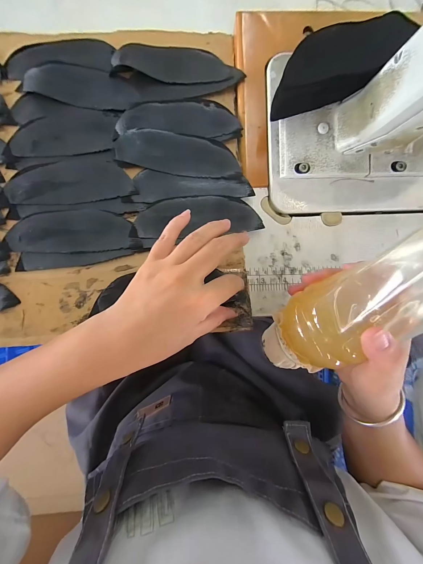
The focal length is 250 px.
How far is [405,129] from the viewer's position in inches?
8.96

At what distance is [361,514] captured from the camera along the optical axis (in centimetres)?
21.8

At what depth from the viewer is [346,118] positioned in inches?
10.28

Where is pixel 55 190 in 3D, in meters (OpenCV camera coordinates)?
(-0.167, -0.098, 0.264)

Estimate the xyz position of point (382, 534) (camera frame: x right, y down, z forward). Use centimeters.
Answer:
(13.9, 20.5, 20.0)

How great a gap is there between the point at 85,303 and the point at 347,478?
32.9 centimetres

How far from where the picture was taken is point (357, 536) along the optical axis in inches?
7.44

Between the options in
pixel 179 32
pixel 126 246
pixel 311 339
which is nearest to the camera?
pixel 311 339

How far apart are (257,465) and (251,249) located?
21.7 cm

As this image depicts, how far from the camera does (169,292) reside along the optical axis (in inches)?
6.98

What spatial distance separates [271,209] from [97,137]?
0.211m

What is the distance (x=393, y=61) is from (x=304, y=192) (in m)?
0.121

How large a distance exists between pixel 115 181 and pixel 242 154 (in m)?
0.148

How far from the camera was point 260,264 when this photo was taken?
0.281 metres

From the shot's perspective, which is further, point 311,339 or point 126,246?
point 126,246

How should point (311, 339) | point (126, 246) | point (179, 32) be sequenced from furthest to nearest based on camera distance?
point (179, 32) → point (126, 246) → point (311, 339)

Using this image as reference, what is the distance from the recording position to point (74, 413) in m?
0.423

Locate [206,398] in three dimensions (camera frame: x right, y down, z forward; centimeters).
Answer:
(-0.7, 17.0, 35.9)

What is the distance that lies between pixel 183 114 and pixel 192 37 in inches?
4.33

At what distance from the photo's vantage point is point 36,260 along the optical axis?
26.2 centimetres

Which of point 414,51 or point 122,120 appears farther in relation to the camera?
point 122,120

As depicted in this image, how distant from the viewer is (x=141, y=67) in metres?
0.282

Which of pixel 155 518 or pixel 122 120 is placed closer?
pixel 155 518
